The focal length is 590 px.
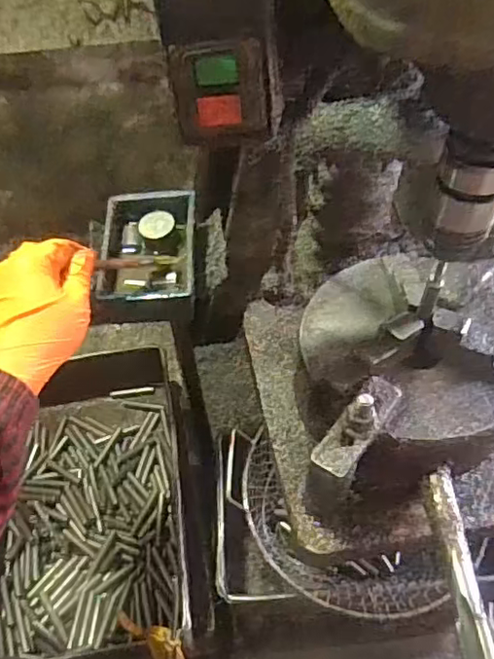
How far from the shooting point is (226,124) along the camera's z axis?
1.109 feet

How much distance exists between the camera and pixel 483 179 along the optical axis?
377 mm

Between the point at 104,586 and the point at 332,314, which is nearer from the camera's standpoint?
the point at 332,314

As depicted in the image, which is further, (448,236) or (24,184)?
(24,184)

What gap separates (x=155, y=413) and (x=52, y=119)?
28.35 inches

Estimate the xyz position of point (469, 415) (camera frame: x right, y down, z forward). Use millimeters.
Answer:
(172, 67, 462)

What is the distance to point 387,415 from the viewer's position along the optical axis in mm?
458

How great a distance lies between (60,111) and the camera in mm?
1291

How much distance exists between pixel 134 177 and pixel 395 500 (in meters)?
1.108

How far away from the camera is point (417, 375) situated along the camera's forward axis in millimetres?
492

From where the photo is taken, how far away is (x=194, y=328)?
49.06 inches

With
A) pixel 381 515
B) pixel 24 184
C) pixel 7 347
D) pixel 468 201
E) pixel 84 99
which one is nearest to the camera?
pixel 468 201

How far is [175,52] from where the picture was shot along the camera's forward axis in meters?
0.319

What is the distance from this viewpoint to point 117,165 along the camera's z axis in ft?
4.585

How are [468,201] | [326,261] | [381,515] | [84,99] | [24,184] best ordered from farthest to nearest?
1. [24,184]
2. [84,99]
3. [326,261]
4. [381,515]
5. [468,201]

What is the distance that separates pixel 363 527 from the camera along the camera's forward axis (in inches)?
19.05

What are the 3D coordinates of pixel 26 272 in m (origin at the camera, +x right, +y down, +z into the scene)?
(-0.173, -0.044, 0.461)

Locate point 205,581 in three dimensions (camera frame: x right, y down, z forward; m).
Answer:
(-0.058, 0.357, 0.801)

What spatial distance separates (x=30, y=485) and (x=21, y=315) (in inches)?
20.66

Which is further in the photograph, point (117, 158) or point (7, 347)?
point (117, 158)

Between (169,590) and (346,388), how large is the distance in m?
0.454

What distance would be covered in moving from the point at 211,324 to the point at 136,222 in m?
0.590

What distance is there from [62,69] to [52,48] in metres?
0.073
